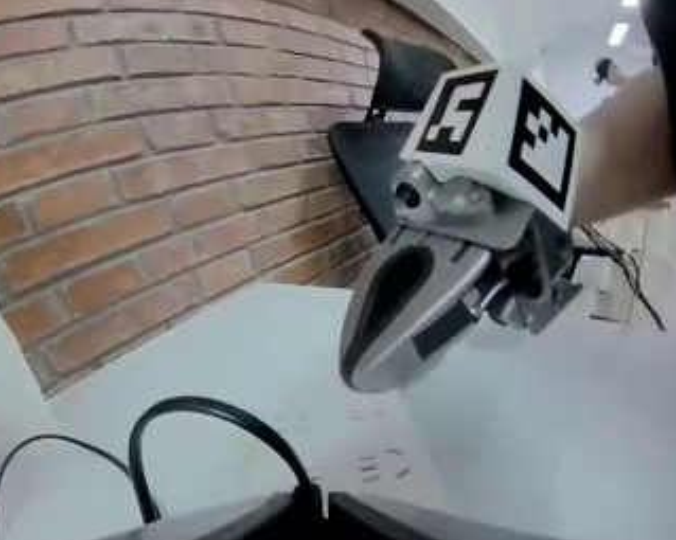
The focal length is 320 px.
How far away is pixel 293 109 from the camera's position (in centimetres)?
64.3

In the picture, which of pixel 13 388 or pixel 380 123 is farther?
pixel 380 123

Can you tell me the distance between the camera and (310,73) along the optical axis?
26.82 inches

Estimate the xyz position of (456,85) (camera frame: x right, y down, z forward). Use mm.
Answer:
(69, -110, 179)

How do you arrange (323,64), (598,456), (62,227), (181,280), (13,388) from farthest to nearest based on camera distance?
(323,64)
(181,280)
(62,227)
(13,388)
(598,456)

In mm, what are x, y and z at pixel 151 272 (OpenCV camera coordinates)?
(-265, -5, 419)

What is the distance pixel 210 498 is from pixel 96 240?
0.364m

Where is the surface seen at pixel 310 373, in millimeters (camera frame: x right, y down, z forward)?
(-24, 91, 268)

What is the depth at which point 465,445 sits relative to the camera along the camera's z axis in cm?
16.3

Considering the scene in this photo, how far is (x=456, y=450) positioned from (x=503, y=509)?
0.146ft

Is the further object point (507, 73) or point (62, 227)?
point (62, 227)

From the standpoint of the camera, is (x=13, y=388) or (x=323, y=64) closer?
(x=13, y=388)

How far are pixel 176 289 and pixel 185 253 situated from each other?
0.187 ft

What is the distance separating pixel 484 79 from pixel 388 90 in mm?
522

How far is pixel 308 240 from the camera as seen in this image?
26.91 inches

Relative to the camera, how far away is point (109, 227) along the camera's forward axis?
372 mm

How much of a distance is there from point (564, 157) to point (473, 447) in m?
0.168

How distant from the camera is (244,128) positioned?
55.0 centimetres

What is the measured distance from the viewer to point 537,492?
4.89 inches

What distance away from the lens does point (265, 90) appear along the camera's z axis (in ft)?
1.923

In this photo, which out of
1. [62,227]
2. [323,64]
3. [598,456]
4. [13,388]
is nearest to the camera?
[598,456]

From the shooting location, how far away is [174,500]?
152 mm

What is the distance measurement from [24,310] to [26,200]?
0.437 ft
